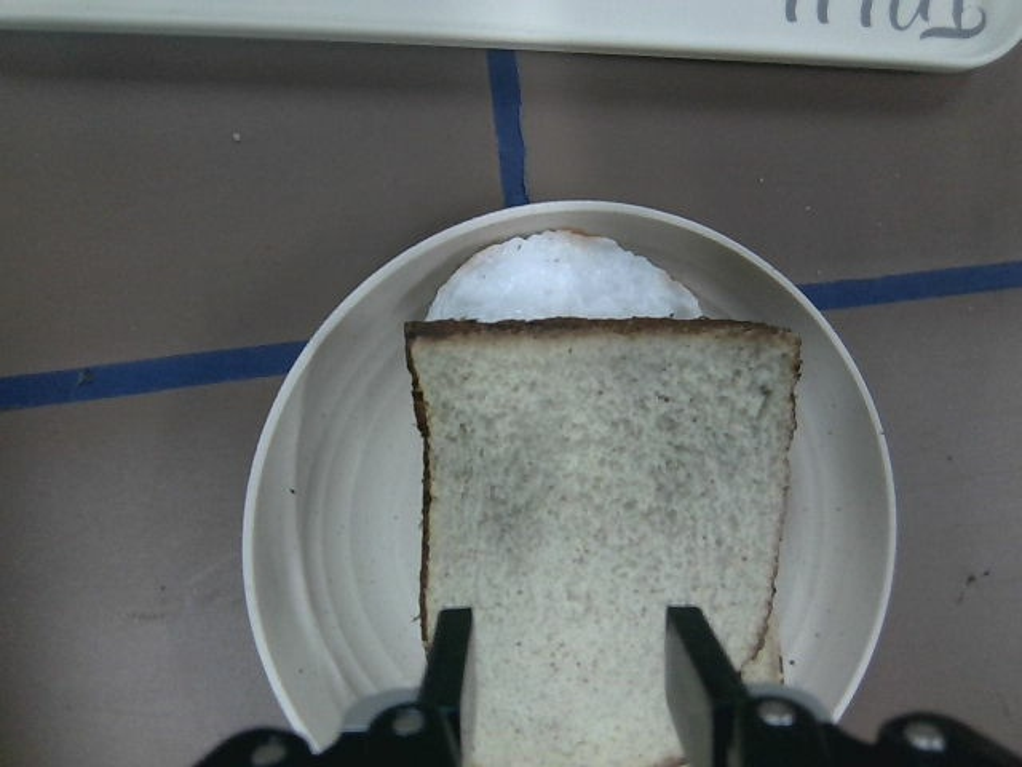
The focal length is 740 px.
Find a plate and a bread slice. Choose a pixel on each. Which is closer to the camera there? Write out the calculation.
Plate: at (336, 483), depth ≈ 22.6 cm
Bread slice: at (609, 454), depth ≈ 20.0 cm
Depths: 20.0 < 22.6
Answer: bread slice
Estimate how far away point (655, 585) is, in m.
0.211
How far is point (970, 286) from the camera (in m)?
0.272
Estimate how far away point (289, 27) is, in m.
0.227
